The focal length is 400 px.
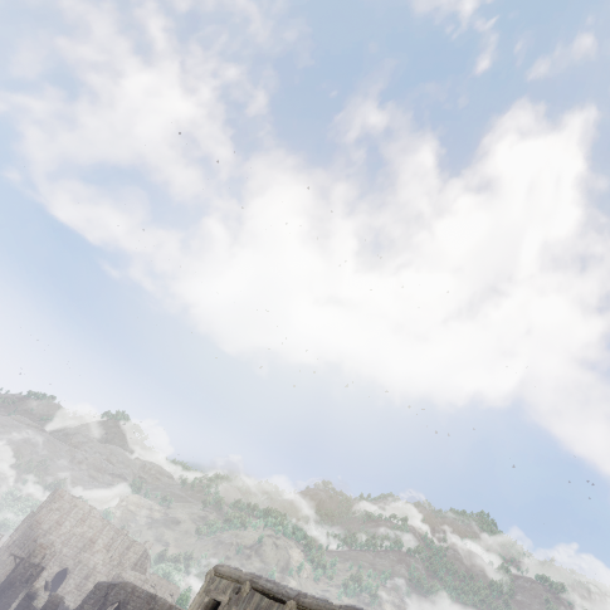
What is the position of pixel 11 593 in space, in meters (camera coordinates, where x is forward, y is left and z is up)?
(43.29, 29.31, -29.77)

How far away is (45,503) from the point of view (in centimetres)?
6659

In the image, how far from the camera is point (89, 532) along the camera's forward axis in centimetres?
6508

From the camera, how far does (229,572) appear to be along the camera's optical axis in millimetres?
14540

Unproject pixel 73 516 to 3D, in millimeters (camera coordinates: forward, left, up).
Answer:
(64685, 34750, -33091)

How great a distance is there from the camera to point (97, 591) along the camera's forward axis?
47152 mm

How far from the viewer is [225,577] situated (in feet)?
47.7

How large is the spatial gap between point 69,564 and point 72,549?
197 centimetres

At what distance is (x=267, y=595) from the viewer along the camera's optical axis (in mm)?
12946

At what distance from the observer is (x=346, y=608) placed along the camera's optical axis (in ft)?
35.8

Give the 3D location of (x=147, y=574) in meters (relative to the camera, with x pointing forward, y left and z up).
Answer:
(68.34, 25.35, -45.38)

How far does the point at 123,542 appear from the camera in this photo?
74.9m

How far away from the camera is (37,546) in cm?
4921
